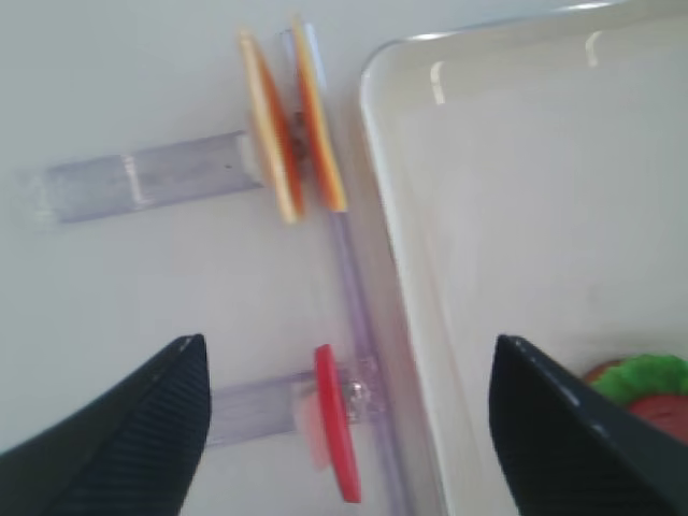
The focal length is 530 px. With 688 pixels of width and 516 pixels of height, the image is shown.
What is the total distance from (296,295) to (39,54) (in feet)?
0.667

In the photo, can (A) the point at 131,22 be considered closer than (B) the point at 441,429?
Yes

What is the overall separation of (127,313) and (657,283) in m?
0.322

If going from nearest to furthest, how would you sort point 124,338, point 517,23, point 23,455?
1. point 23,455
2. point 517,23
3. point 124,338

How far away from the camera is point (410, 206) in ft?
1.036

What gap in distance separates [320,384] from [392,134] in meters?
0.150

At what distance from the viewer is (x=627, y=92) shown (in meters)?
0.313

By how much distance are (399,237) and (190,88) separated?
151mm

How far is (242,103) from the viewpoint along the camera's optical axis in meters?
0.310

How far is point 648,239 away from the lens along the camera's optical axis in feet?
1.053

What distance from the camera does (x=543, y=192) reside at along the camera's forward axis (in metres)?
0.318

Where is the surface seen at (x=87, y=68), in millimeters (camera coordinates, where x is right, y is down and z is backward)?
(-149, -96, -307)

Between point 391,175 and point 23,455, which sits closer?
point 23,455

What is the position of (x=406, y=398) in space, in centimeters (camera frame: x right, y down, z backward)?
(3.8, 10.1, -32.7)

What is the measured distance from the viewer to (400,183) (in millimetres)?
315

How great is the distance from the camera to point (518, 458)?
4.03 inches

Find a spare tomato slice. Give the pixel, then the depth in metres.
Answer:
(334, 430), 0.241 metres

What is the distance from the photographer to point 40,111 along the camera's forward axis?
1.010ft
